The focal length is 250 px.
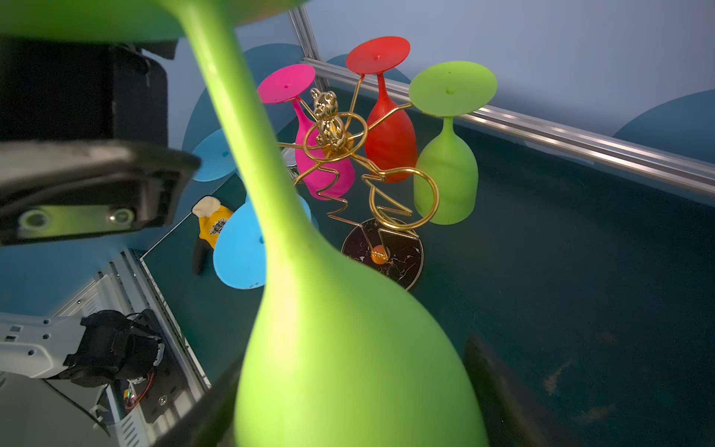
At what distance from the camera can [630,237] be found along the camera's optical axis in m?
0.406

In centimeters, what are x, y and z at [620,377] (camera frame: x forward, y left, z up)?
(32.2, -33.4, -20.9)

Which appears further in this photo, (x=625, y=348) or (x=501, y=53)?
(x=501, y=53)

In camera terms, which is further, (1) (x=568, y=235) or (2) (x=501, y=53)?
(2) (x=501, y=53)

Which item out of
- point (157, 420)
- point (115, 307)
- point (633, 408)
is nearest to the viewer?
point (633, 408)

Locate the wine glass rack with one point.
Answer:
(329, 126)

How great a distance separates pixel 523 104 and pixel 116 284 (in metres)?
0.979

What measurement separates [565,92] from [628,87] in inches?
3.13

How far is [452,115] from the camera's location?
0.213 meters

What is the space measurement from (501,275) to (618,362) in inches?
6.29

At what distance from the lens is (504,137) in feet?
1.847

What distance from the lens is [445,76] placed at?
24.2 centimetres

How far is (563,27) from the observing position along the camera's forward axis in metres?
0.386

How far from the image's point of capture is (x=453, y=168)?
0.283 meters

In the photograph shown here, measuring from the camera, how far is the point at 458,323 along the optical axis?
15.55 inches

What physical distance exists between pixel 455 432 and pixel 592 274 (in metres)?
0.478

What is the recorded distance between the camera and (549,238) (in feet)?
1.423

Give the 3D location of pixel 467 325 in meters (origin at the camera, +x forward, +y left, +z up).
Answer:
(0.391, -0.169, -0.177)
